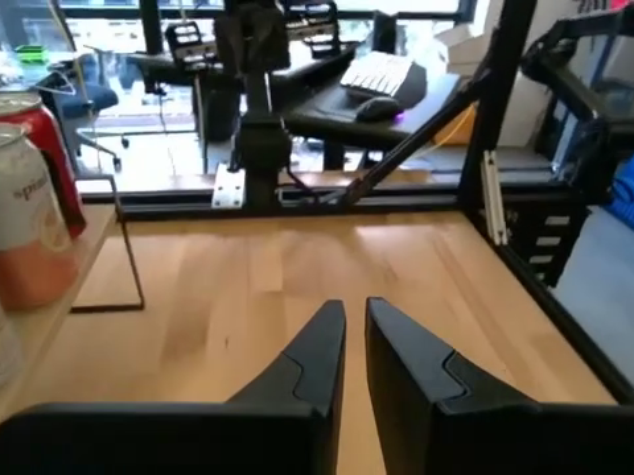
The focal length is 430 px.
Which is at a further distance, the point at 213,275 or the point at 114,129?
the point at 114,129

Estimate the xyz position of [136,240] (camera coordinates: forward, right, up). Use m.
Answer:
(0.644, -0.275, -0.005)

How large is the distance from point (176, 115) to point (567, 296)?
3038mm

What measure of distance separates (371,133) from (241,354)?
60.3 centimetres

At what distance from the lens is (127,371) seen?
17.38 inches

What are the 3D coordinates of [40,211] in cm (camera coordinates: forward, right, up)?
(28.4, -18.8, 1.7)

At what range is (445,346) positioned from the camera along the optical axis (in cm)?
7.7

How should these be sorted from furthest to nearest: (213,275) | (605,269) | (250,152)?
(605,269) > (250,152) > (213,275)

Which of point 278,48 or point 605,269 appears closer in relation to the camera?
point 278,48

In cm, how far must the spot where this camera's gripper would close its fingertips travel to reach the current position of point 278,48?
39.5

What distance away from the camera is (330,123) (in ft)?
3.11

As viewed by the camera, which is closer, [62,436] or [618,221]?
[62,436]

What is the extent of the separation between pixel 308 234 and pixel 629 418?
643mm

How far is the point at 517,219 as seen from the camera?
779 mm

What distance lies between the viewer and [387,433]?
8.0 cm

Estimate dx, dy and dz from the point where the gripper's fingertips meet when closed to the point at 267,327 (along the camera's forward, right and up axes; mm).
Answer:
(394, -67, -87)

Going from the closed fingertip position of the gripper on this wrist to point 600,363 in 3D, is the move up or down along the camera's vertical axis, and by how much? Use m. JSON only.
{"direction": "down", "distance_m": 0.120}

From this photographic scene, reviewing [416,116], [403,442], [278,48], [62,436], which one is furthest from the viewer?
[416,116]

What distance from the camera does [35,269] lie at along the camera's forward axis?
0.29 m

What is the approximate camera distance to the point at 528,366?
0.47 meters

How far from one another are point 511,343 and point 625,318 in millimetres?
1624

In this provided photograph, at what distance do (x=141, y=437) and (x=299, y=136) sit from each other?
3.258 feet

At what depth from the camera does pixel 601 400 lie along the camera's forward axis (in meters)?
0.44

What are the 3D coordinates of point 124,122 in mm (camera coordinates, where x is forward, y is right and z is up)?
(3345, -1524, 915)

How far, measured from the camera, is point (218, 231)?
0.67 metres

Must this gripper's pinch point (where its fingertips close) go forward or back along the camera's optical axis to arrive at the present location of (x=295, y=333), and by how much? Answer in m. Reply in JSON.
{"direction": "forward", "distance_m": 0.390}

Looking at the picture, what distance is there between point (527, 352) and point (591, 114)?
47.1 centimetres
